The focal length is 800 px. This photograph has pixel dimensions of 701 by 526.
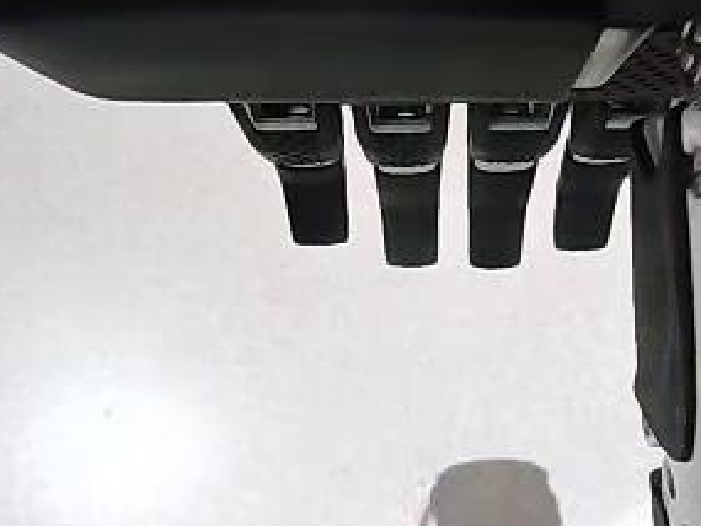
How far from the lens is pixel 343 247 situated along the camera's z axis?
2.052ft

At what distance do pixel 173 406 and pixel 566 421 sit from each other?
0.278 metres

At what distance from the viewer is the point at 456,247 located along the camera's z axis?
0.606 metres

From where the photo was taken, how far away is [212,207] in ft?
2.173

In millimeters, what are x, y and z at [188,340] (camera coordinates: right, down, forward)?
(-118, 59, 609)

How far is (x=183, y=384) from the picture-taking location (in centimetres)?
59.2

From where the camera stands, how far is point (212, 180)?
2.214 ft

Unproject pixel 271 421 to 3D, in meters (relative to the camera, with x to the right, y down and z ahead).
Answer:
(-0.055, 0.112, 0.567)

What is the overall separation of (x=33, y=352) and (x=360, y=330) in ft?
0.794

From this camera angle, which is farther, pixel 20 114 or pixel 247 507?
pixel 20 114

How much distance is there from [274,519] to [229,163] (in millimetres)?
296

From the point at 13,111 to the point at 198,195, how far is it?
19.5cm

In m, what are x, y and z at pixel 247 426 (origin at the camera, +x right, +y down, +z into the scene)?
(-0.072, 0.116, 0.568)

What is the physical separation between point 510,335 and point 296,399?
0.525 ft

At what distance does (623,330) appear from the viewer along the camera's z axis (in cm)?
54.1

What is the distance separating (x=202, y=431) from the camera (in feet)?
1.876

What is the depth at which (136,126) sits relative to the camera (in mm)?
714

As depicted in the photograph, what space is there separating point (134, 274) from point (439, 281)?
0.236m

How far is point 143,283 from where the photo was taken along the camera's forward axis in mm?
639
